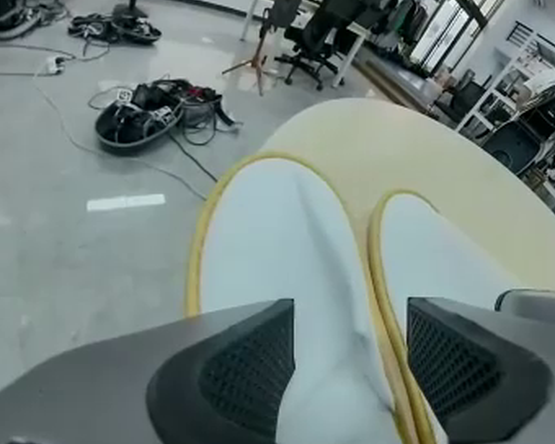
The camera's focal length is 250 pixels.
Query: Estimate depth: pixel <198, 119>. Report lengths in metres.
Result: 1.349 m
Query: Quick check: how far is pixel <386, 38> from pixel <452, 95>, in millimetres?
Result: 2372 mm
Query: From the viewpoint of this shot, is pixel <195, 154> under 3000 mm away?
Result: yes
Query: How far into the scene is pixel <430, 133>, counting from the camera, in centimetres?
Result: 44.5 cm
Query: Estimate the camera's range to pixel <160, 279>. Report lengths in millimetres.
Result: 856 mm
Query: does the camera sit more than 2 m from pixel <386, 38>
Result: yes
